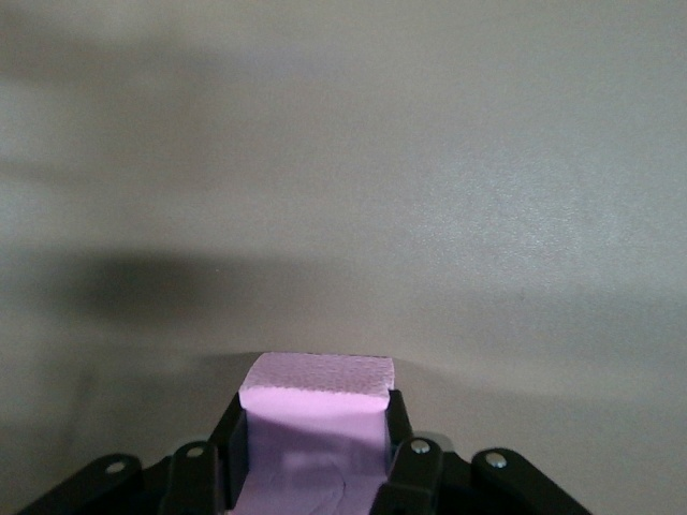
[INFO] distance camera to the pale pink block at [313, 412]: 14.0 cm
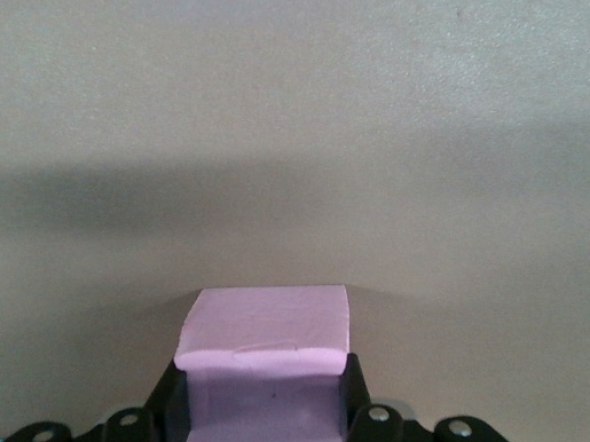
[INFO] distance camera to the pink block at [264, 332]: 14.8 cm
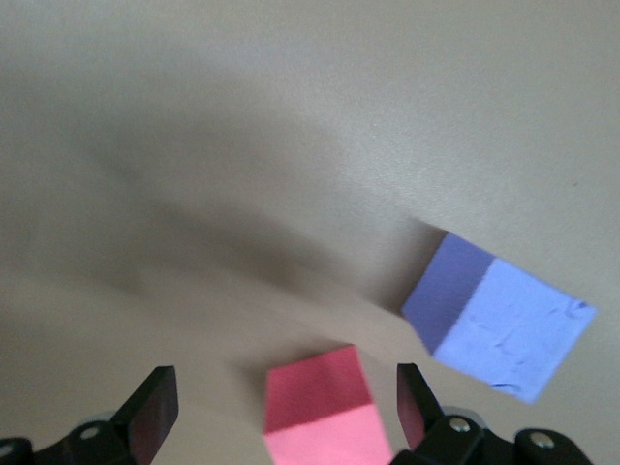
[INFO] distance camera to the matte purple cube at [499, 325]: 18.2 cm
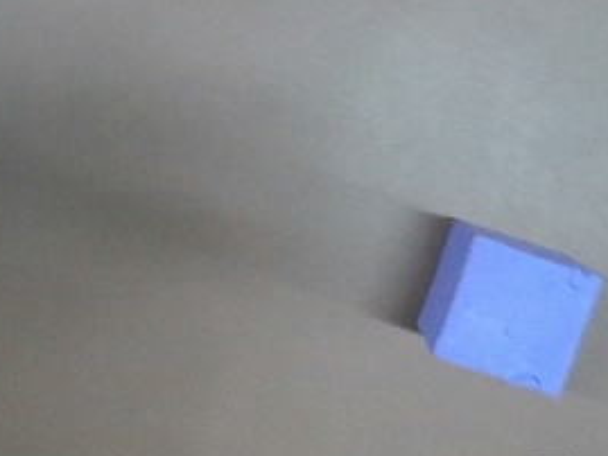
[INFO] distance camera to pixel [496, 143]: 44.1 cm
